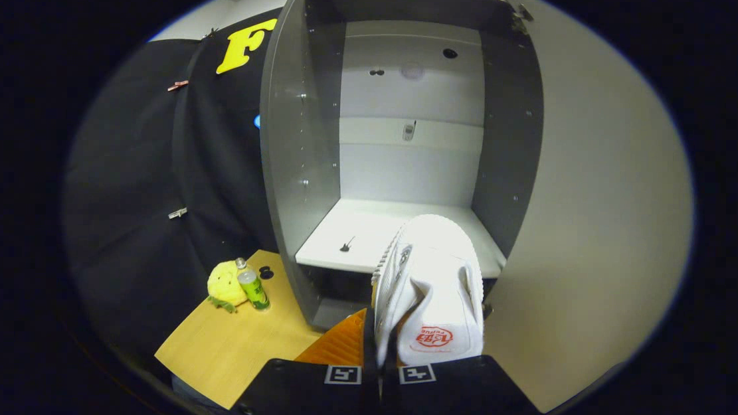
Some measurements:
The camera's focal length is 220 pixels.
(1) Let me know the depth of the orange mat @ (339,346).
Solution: Looks like 8.8 centimeters.
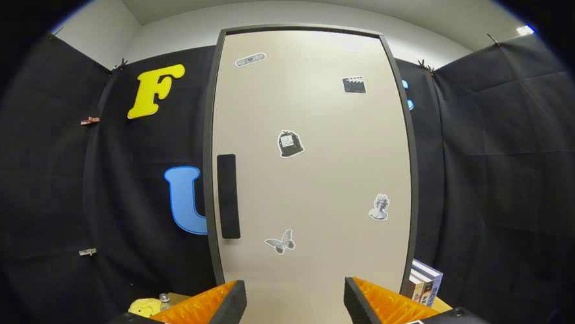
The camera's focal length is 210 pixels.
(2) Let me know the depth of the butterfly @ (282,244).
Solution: Looks like 31.4 centimeters.
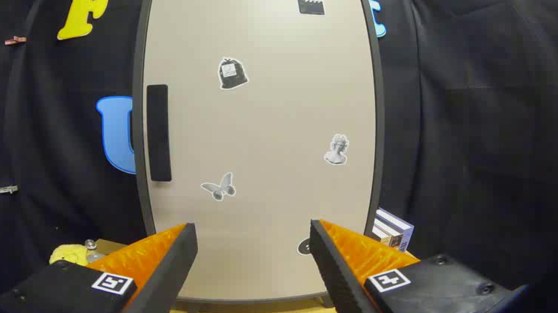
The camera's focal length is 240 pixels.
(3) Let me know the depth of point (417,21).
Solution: Looks like 82.8 centimeters.
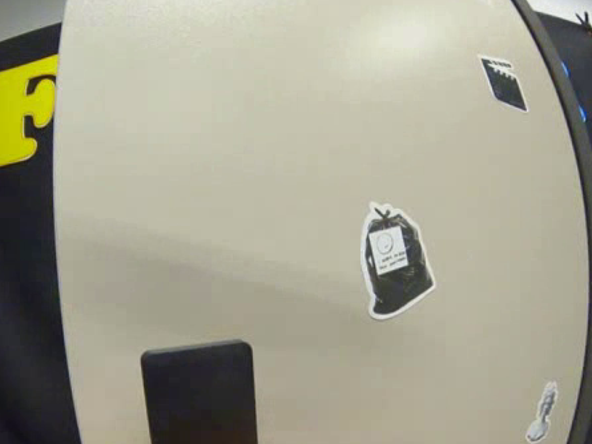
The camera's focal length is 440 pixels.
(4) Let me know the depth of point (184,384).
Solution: Looks like 9.6 centimeters.
